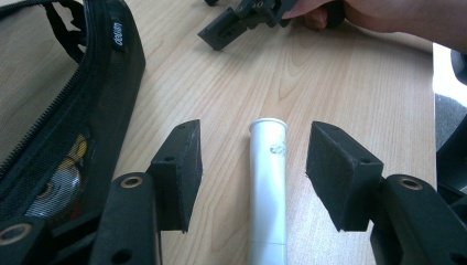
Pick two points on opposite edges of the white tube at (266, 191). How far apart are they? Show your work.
True size: about 1.9 cm
Endpoints: (251, 191), (284, 191)
Size in the image = 284 - 251 = 33 px
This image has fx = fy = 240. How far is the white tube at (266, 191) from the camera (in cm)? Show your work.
Depth = focal length * true size / size in the image = 240 * 1.9 / 33 = 13.8 cm
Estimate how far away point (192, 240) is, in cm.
14.1
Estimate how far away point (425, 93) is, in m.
0.217
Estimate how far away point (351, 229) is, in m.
0.078
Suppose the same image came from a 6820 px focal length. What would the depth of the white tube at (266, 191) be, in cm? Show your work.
Depth = focal length * true size / size in the image = 6820 * 1.9 / 33 = 392.7 cm
